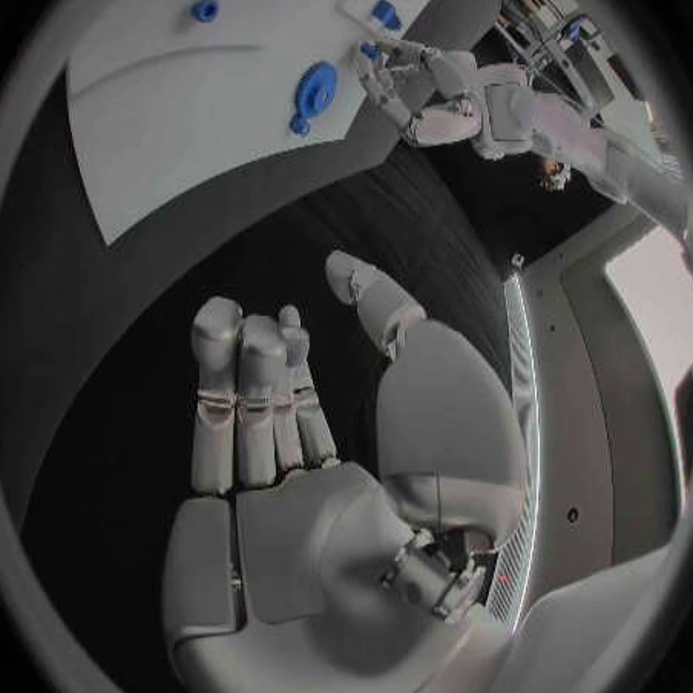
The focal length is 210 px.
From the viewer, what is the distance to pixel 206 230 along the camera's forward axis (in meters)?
0.221

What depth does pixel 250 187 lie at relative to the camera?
0.243m

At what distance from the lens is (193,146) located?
118mm

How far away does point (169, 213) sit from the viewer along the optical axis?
150 millimetres

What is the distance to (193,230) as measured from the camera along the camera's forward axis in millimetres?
200

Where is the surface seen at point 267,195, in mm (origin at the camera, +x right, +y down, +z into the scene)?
(-130, -201, 292)

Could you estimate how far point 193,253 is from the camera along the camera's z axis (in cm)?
22.6

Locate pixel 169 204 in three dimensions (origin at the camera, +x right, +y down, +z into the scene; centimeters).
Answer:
(-18.0, -11.6, 14.3)

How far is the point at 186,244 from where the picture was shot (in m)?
0.202

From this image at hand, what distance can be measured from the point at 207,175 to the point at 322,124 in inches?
7.60

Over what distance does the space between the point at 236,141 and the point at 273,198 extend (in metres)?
0.160

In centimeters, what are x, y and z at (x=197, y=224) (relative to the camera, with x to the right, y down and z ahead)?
(-18.6, -12.2, 19.9)

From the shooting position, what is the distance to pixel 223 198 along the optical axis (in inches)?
8.26

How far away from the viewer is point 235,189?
218 millimetres
